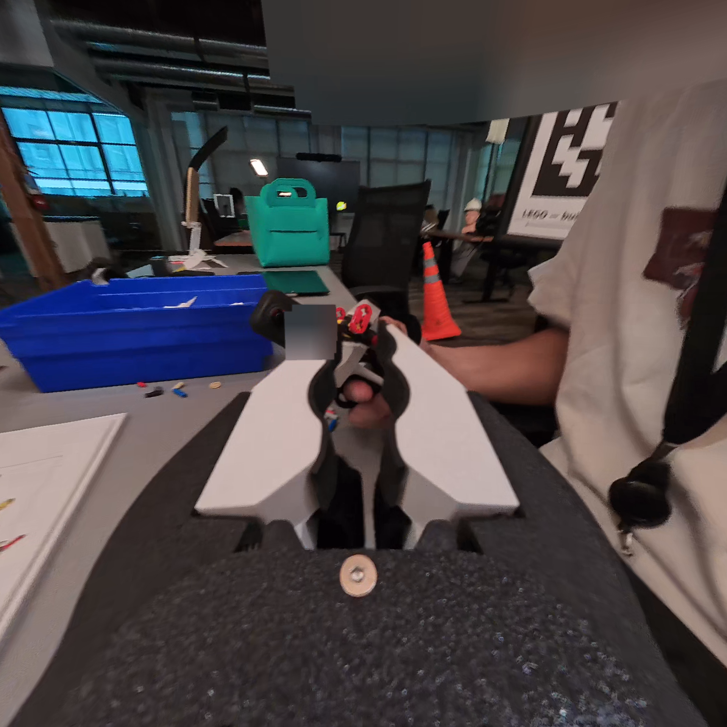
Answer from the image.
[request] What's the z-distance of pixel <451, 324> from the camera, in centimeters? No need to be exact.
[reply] roughly 239 centimeters
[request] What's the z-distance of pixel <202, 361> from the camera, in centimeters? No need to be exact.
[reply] roughly 41 centimeters
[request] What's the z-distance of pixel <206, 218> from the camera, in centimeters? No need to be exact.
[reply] roughly 324 centimeters
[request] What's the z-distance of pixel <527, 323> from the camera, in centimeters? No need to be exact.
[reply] roughly 289 centimeters
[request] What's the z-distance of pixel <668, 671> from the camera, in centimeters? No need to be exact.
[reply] roughly 4 centimeters
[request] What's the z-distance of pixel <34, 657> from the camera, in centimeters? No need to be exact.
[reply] roughly 16 centimeters
